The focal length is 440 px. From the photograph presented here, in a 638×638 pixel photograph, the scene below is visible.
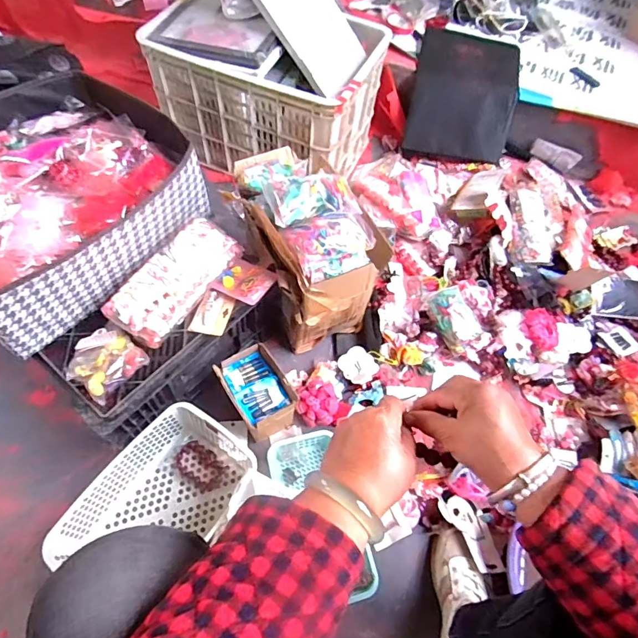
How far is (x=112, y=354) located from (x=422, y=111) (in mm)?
1082

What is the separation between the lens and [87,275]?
633 mm

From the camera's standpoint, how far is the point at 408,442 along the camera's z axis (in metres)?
0.38

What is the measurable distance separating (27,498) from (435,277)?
0.94 meters

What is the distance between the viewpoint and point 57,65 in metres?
1.25

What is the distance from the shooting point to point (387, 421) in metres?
0.36

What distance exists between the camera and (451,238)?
1.10 m

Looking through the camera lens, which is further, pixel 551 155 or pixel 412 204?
pixel 551 155

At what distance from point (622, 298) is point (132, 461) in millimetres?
1135

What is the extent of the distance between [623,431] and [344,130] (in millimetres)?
862

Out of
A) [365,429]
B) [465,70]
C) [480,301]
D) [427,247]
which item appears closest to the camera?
[365,429]

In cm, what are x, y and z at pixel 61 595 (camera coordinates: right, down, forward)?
(-18.0, 19.3, 30.3)

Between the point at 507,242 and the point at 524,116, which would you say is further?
the point at 524,116

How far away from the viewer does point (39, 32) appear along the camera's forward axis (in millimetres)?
1434

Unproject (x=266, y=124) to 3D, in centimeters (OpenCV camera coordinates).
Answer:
(-12.2, -45.5, 102.0)

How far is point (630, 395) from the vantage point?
0.86 meters

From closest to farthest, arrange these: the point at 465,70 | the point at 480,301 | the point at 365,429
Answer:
1. the point at 365,429
2. the point at 480,301
3. the point at 465,70

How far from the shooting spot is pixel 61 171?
0.66m

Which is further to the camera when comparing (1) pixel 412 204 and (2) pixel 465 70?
(2) pixel 465 70

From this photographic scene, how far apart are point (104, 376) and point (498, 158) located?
3.846 ft

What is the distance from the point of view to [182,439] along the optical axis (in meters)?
0.83

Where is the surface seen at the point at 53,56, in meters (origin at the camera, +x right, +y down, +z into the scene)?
(-0.763, -0.755, 1.248)

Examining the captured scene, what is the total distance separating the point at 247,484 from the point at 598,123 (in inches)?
50.99
